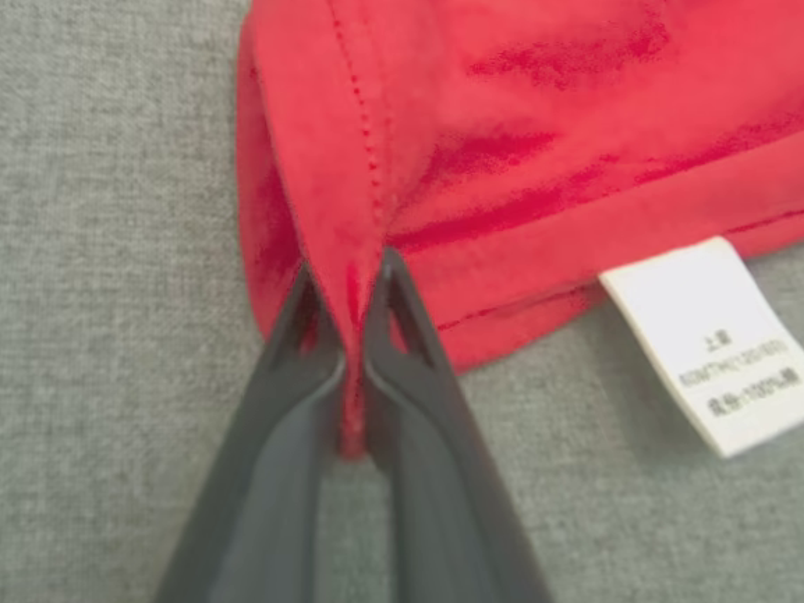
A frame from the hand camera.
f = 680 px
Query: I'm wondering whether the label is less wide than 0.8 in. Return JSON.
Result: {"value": false}
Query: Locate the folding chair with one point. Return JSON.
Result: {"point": null}
